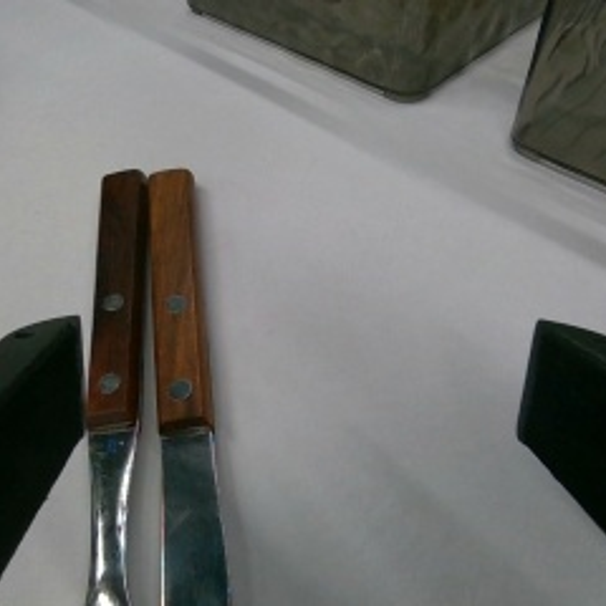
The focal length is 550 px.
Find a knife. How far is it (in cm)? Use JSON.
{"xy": [193, 541], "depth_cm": 11.8}
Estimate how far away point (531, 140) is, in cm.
18.4
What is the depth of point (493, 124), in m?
0.200
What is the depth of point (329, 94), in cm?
22.4
